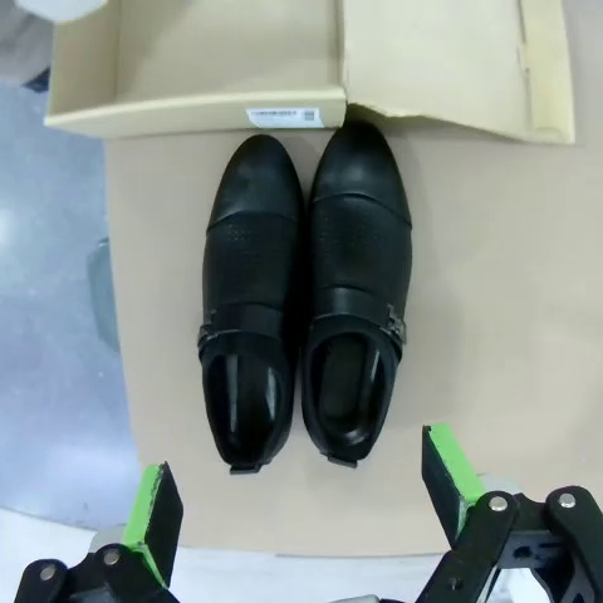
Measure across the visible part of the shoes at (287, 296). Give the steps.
Real span ≈ 16.1 cm
Edge pixels: (204, 292), (405, 303)
Span in the image = sqrt((405 - 204)^2 + (303 - 292)^2) = 201 px
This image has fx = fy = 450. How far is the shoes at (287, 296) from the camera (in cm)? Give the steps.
Depth = focal length * real span / span in the image = 450 * 16.1 / 201 = 36.0 cm
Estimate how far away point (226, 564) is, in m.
1.422
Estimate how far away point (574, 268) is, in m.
0.366
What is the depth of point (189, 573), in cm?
144.9
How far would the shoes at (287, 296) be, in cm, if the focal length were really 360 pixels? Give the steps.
Depth = focal length * real span / span in the image = 360 * 16.1 / 201 = 28.8 cm
